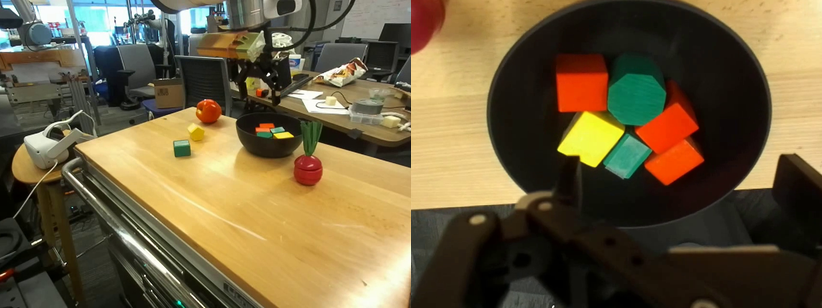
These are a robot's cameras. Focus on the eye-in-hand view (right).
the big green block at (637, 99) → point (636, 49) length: 4cm.
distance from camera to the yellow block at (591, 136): 25cm.
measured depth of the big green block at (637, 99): 22cm.
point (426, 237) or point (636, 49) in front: Point (636, 49).
